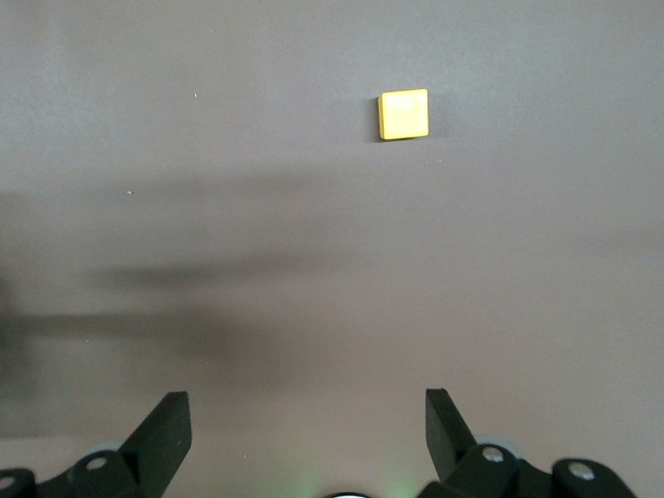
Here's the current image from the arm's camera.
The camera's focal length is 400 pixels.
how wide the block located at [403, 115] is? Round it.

6 centimeters

